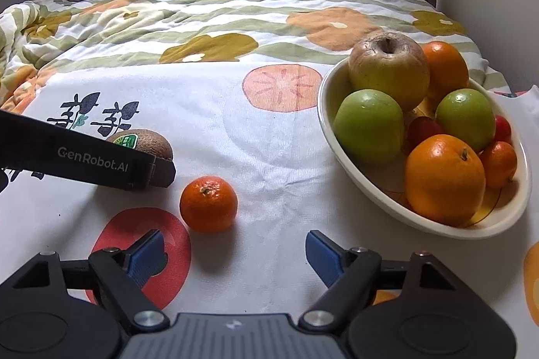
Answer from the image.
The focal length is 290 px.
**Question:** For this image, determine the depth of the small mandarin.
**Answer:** 17.1 cm

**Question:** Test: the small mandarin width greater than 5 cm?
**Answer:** no

